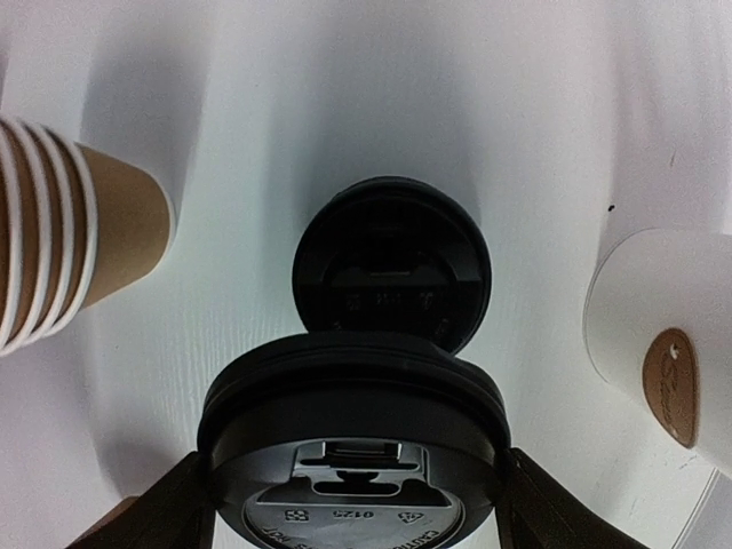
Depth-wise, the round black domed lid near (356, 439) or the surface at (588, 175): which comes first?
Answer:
The round black domed lid near (356, 439) is nearer.
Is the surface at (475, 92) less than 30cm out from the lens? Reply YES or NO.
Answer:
YES
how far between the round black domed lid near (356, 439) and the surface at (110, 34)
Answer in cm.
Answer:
That's roughly 27.8cm.
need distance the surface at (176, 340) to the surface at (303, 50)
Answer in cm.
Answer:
18.1cm
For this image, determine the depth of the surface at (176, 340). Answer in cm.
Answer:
The depth is 21.5cm.
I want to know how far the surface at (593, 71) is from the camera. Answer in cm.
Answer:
Looks like 18.4cm.
